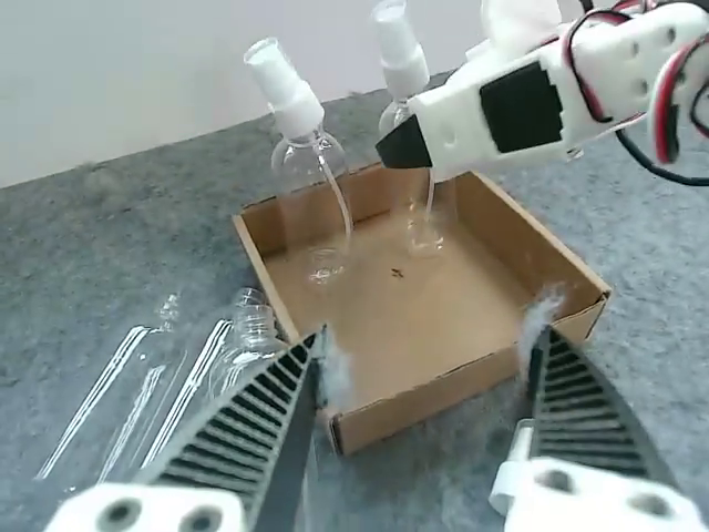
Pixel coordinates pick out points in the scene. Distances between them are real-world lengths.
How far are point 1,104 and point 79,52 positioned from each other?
2.76 inches

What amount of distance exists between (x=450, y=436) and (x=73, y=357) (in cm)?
21.4

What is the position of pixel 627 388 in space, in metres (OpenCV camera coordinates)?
(0.139, 0.062, 0.256)

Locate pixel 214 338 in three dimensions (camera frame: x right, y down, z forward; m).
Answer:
(-0.081, 0.042, 0.291)

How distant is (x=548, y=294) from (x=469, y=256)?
0.189ft

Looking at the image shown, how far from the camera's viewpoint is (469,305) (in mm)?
296

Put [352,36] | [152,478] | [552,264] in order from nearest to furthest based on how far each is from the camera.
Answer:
1. [152,478]
2. [552,264]
3. [352,36]

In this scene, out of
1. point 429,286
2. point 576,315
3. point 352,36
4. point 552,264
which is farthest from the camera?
point 352,36

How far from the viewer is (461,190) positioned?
0.33m

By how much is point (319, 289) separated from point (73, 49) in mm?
257

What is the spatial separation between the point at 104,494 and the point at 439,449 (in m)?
0.19

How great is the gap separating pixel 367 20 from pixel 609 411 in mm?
418

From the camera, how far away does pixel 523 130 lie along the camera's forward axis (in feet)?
0.60

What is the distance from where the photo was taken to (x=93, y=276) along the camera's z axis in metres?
0.33

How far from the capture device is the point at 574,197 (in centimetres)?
35.7

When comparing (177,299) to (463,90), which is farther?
(177,299)

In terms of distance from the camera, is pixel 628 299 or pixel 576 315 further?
pixel 628 299

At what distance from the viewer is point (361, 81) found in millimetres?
468

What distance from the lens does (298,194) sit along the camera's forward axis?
0.886 ft

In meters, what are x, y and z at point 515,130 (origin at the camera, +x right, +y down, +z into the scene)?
(0.060, -0.050, 0.187)

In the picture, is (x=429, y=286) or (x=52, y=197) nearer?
(x=429, y=286)

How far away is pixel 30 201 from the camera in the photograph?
1.283 feet

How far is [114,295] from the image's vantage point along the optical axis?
319mm
